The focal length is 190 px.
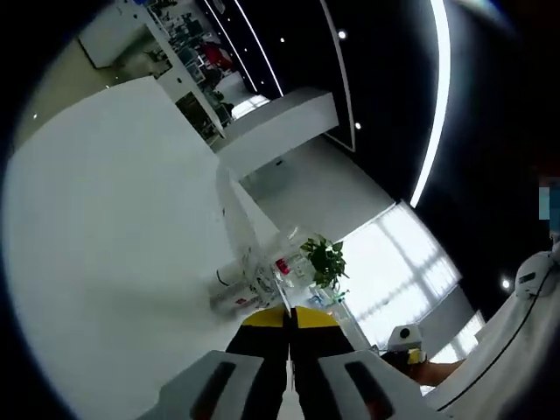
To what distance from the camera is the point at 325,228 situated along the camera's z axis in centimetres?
284.0

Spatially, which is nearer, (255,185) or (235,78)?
(255,185)

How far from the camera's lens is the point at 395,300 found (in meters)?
2.09

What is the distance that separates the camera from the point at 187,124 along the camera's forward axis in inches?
26.52

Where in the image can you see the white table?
(106, 202)

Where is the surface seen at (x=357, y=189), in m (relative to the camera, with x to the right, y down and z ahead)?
(1.190, -0.556, 3.007)

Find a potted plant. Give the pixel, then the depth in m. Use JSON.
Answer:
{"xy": [326, 261], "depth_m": 1.133}

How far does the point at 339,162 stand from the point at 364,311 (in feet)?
8.72

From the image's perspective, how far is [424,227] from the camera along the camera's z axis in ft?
7.84

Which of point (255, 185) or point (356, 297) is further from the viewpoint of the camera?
point (255, 185)

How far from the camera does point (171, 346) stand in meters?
0.14

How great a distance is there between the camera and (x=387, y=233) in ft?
8.35

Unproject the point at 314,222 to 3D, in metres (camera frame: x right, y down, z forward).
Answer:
(0.415, 0.016, 2.929)

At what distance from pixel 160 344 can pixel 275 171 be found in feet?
12.04

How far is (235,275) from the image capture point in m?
0.26

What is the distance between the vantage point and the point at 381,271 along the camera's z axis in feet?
7.65

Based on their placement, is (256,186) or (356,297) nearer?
(356,297)

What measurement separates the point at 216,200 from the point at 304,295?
0.78 m

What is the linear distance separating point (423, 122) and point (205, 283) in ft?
8.49

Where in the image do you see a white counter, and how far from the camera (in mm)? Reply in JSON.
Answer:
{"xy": [280, 126], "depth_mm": 2534}
